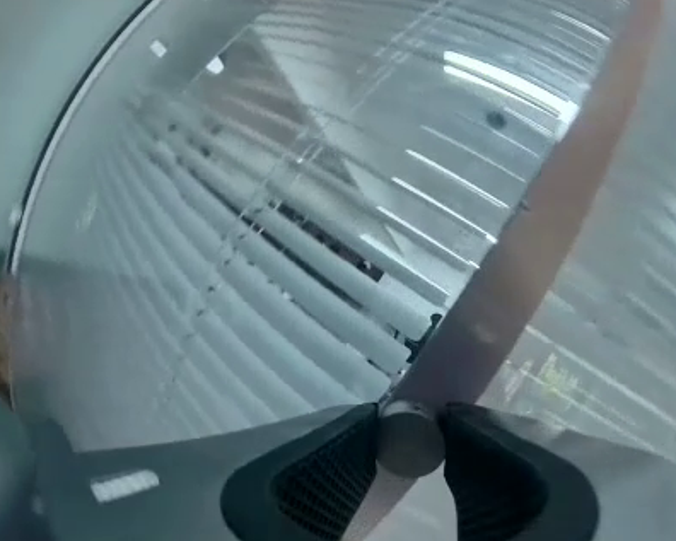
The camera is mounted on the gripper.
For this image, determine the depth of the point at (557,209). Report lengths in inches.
about 3.6 in
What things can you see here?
Pale slatted blinds with cords, a brownish diagonal bar, bright reflections and two dark gripper fingers.
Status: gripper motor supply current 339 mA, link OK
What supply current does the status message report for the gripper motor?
339 mA
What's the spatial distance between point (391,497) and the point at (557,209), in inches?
about 6.7 in
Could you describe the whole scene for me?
Pale horizontal blinds fill most of the view, looking curved and tilted through the wide lens. A brownish bar runs diagonally between two sections of slats, and bright streaks of light show on the upper part. Dark gripper fingers with a mesh-like texture reach in from the bottom.
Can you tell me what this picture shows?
It is a tilted, wide-angle view of window blinds with pale slats, with dark gripper parts at the bottom edge.
